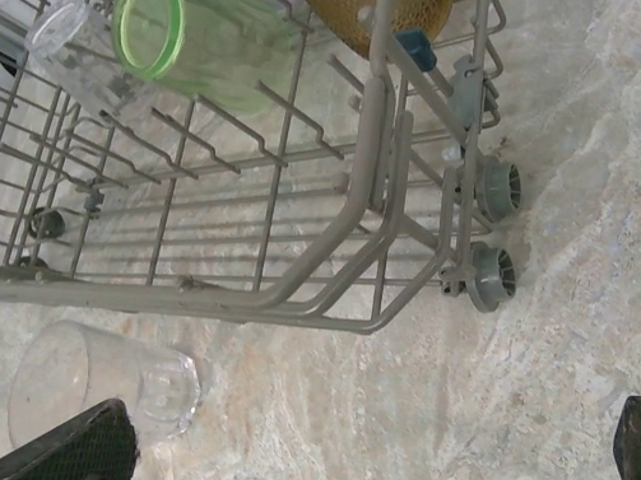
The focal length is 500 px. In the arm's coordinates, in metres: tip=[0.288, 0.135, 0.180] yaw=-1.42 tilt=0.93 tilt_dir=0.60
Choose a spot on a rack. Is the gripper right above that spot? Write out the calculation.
Rack: pixel (311, 214)
Going straight down, the gripper lands at: (557, 427)
Error right in the picture ~ -0.147 m
Error up in the picture ~ 0.141 m
Picture right, in the arm's axes = (cos(yaw), sin(yaw)) = (cos(-1.42), sin(-1.42)) = (0.150, -0.989)
Picture up, in the arm's axes = (-sin(yaw), cos(yaw)) = (0.989, 0.150)
Move = error right * picture right + error up * picture up = -0.147 * (0.150, -0.989) + 0.141 * (0.989, 0.150) = (0.117, 0.167) m
New position = tip + move = (0.288, 0.135) + (0.117, 0.167) = (0.405, 0.302) m
Distance to move = sqrt(0.117**2 + 0.167**2) = 0.204 m
Lined up (within 0.02 m)? 0.204 >= 0.02, so no
